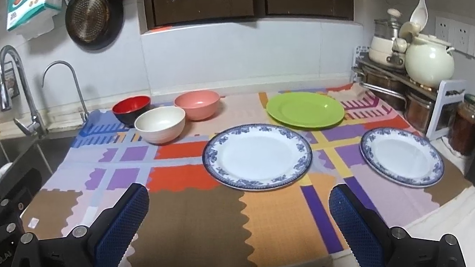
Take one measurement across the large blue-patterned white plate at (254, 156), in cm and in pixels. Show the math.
Actual size ≈ 21.5 cm
Edge pixels: (202, 157), (311, 157)
Size in pixels = 311 - 202 = 109 px
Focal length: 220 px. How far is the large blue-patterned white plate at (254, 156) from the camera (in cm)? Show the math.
Distance from the camera = focal length × actual size / size in pixels = 220 × 21.5 / 109 = 43.4 cm
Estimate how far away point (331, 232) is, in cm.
26.8
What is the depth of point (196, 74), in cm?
69.0
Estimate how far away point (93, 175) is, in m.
0.401
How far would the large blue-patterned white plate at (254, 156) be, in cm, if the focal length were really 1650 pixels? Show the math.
Distance from the camera = focal length × actual size / size in pixels = 1650 × 21.5 / 109 = 325.5 cm
